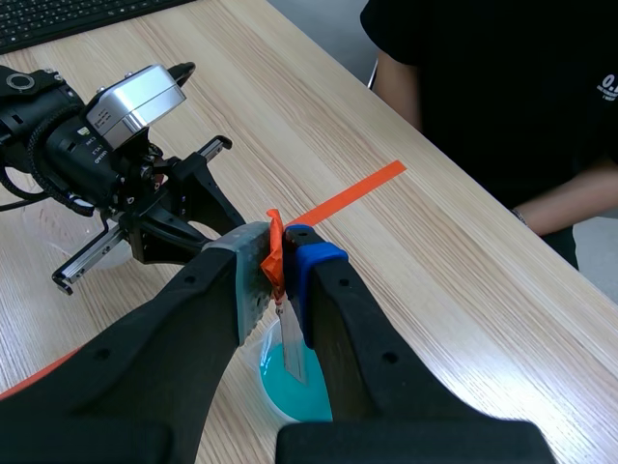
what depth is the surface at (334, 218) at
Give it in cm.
47.1 cm
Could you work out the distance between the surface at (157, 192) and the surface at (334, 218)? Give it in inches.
10.0 in
